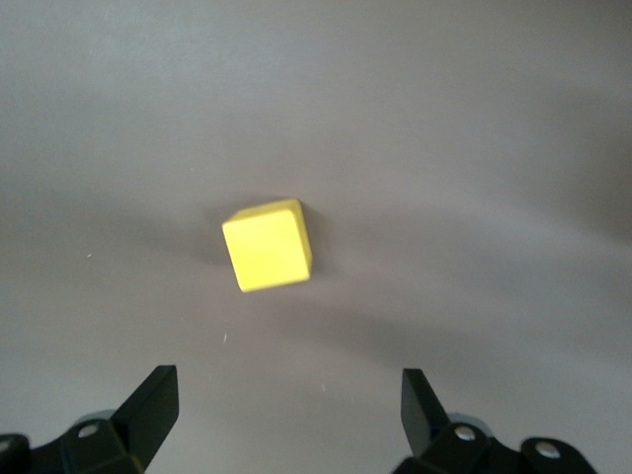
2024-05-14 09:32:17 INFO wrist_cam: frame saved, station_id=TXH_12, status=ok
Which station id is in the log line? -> TXH_12
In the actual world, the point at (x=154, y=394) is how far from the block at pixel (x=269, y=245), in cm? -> ~13.7 centimeters
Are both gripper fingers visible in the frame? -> Yes, both are visible.
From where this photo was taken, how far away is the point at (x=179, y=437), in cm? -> ~35.7 centimeters
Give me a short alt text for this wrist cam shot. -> Yellow cube on a plain grey surface
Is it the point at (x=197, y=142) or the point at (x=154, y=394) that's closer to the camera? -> the point at (x=154, y=394)
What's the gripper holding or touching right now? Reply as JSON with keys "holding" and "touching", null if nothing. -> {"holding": null, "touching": null}
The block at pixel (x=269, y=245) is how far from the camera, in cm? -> ~25.5 centimeters
